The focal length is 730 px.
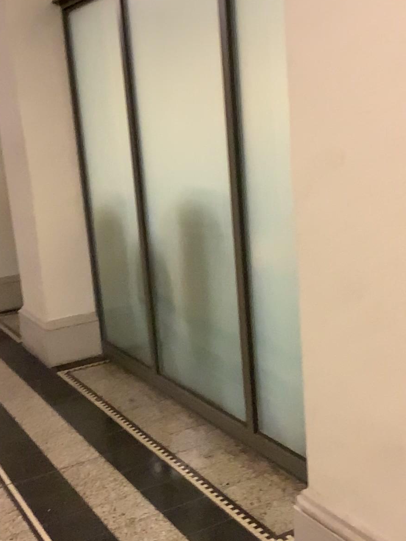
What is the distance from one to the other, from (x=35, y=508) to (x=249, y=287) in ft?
4.01

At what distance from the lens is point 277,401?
299 centimetres

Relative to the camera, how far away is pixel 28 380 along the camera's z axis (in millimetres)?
4394

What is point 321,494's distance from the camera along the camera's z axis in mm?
2225

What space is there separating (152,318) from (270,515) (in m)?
1.58

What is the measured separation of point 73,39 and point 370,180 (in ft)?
10.2

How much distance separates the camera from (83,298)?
475cm

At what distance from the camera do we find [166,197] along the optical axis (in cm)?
361

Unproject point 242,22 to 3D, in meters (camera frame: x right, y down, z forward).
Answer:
(0.15, -0.95, 2.80)

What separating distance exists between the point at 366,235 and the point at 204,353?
176 cm

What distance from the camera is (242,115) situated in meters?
2.91

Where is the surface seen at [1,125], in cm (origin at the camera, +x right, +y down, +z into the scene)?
(-121, -87, 441)

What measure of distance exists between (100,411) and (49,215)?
54.1 inches

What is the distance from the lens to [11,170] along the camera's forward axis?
4474 mm

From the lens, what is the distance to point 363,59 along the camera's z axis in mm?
1758

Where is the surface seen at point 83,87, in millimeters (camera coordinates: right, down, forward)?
(-719, -1105, 4441)

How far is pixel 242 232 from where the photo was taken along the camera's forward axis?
3041 mm
